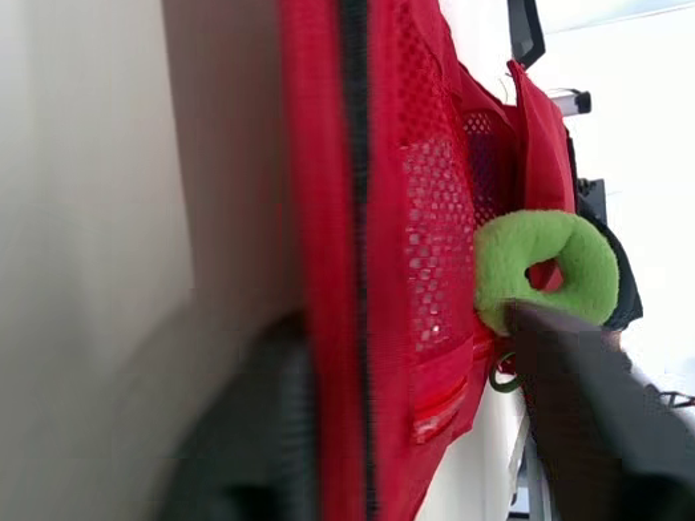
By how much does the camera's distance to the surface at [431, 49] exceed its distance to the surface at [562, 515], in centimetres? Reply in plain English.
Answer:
Relative to the camera, the surface at [431, 49] is deeper than the surface at [562, 515] by 6.6 centimeters.
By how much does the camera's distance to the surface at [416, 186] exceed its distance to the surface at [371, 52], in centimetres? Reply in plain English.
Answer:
Relative to the camera, the surface at [416, 186] is deeper than the surface at [371, 52] by 4.4 centimeters.
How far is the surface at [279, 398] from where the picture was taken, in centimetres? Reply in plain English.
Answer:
The photo places the surface at [279, 398] at a depth of 6.8 centimeters.
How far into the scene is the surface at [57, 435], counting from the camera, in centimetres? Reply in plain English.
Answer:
Looking through the camera, the surface at [57, 435] is about 6.2 centimeters away.
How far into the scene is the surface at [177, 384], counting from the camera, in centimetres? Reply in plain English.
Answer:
From where the picture was taken, the surface at [177, 384] is about 7.6 centimeters away.
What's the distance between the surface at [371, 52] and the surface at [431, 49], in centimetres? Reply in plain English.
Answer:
The estimated distance from the surface at [431, 49] to the surface at [371, 52] is 6.6 centimeters.
